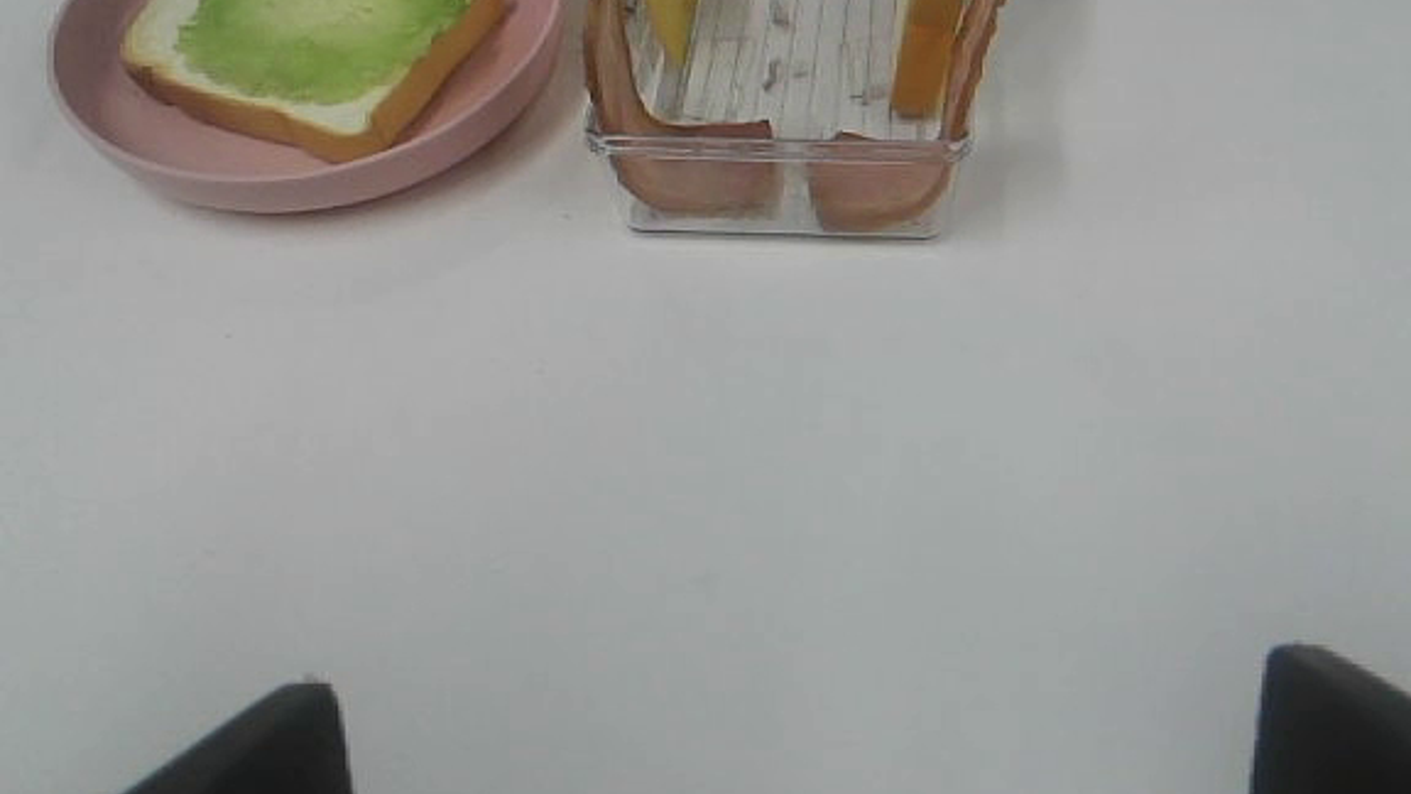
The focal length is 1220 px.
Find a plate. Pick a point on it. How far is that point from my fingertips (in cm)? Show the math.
Where the fingertips would meet: at (786, 749), depth ~ 12.0 cm
Plate: at (199, 162), depth ~ 47.1 cm
Ahead = object depth - fingertip depth = 47.1 - 12.0 = 35.1 cm
Right of the fingertips ~ -22.3 cm
Down from the fingertips ~ -13.3 cm
Distance = sqrt(ahead**2 + right**2 + down**2) = sqrt(35.1**2 + (-22.3)**2 + (-13.3)**2) = 43.7 cm
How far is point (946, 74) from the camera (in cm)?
45.2
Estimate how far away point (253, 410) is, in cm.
41.2
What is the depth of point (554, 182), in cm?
46.8
